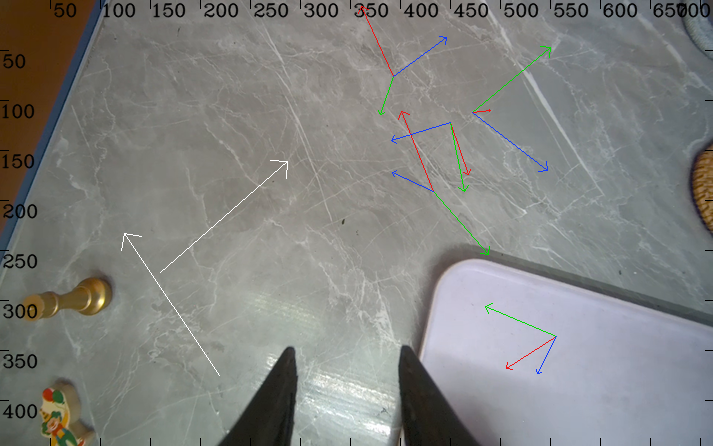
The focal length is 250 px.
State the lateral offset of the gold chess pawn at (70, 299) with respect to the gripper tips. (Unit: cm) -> Left 21.8 cm.
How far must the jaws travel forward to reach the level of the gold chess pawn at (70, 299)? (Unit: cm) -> About 8.5 cm.
